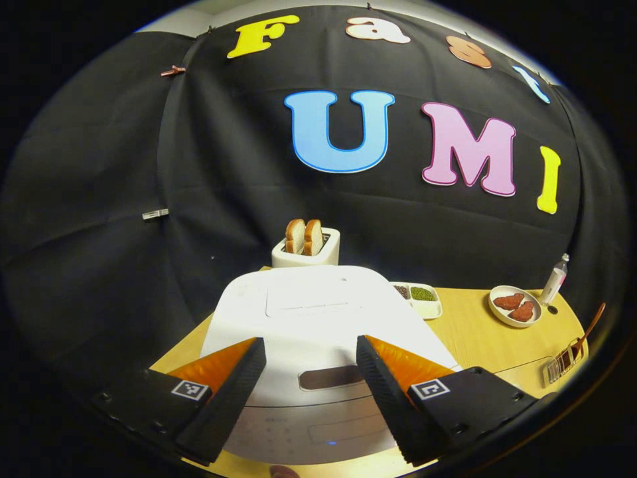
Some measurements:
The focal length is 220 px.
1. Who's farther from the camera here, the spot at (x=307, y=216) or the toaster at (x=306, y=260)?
The farther one is the spot at (x=307, y=216).
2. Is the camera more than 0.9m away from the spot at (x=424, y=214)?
no
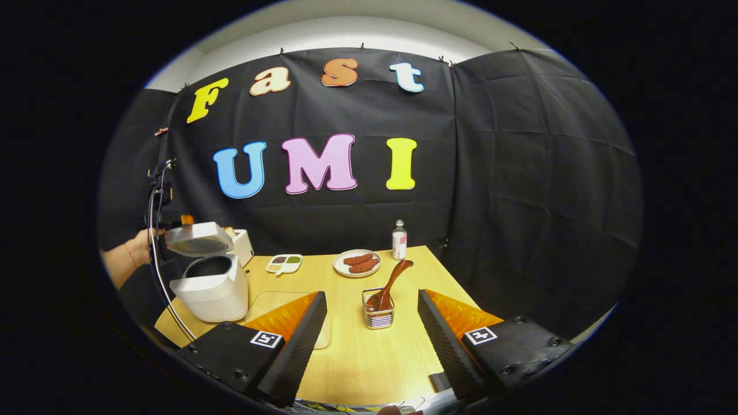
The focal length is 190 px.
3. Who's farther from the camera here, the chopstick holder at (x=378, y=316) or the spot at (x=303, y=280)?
The farther one is the spot at (x=303, y=280).
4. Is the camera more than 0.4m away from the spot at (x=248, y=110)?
yes
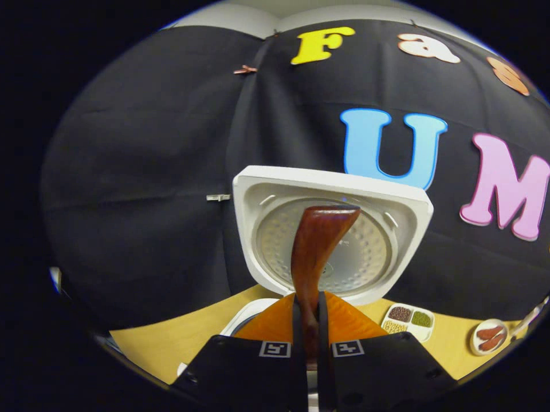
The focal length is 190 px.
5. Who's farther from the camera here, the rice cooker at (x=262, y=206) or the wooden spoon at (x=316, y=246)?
The farther one is the rice cooker.
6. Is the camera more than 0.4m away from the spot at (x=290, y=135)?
yes
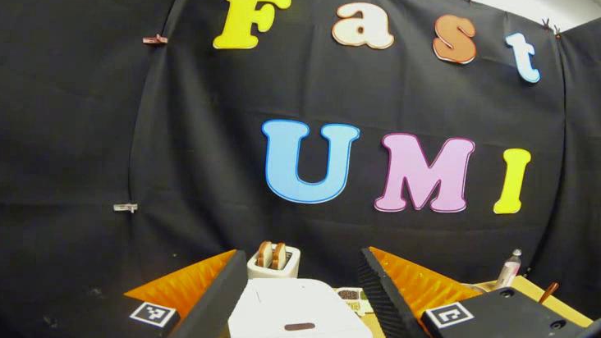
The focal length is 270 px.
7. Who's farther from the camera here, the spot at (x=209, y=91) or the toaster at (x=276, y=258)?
The farther one is the spot at (x=209, y=91).
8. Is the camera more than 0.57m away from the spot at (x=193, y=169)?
yes
